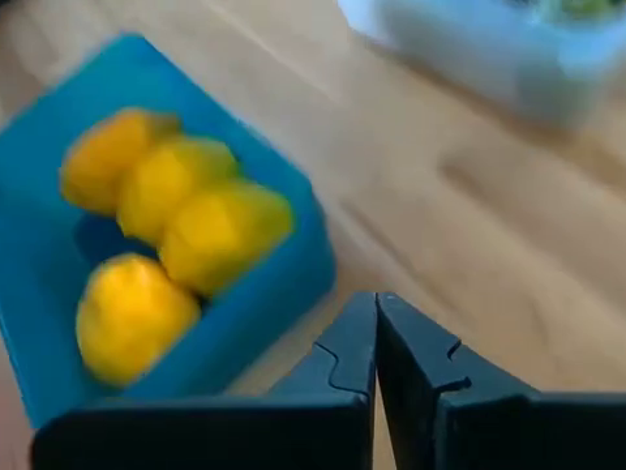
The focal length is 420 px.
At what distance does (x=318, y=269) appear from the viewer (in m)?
0.19

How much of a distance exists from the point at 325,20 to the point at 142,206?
198 mm

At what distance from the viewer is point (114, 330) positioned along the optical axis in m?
0.17

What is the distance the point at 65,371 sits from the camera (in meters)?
0.18

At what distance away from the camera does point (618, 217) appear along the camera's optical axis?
0.18 m

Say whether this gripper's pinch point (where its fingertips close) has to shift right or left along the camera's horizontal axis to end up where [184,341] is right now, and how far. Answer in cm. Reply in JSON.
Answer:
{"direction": "left", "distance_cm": 6.2}

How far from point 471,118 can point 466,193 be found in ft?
0.16

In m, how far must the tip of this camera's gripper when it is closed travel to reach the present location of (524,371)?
0.09

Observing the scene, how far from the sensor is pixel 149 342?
0.17 m

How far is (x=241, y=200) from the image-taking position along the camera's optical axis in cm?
18.7

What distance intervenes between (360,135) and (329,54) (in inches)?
3.08

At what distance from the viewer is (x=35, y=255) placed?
24.6 cm

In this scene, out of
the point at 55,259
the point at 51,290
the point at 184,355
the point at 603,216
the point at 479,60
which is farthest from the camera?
the point at 55,259

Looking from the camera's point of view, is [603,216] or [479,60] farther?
[479,60]

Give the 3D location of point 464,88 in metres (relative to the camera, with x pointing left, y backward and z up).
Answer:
(-0.086, -0.235, 0.083)

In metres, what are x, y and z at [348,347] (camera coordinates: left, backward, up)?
(-0.006, -0.072, -0.019)

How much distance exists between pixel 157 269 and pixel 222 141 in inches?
2.69

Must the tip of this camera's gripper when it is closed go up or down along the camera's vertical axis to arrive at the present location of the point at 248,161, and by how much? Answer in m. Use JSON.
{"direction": "up", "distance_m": 0.053}

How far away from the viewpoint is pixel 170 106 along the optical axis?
26.8cm

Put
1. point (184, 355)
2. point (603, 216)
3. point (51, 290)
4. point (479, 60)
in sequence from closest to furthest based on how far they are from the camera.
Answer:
point (184, 355), point (603, 216), point (479, 60), point (51, 290)

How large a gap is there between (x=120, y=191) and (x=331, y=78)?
0.15 m

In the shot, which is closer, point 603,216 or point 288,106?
point 603,216

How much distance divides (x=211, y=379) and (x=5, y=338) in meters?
0.08

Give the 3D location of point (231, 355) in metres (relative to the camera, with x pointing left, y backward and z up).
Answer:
(0.033, -0.176, -0.049)

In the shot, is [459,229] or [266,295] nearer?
[266,295]

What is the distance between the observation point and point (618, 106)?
0.653 feet

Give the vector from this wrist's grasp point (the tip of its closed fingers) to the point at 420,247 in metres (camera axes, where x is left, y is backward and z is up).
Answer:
(-0.034, -0.093, 0.013)
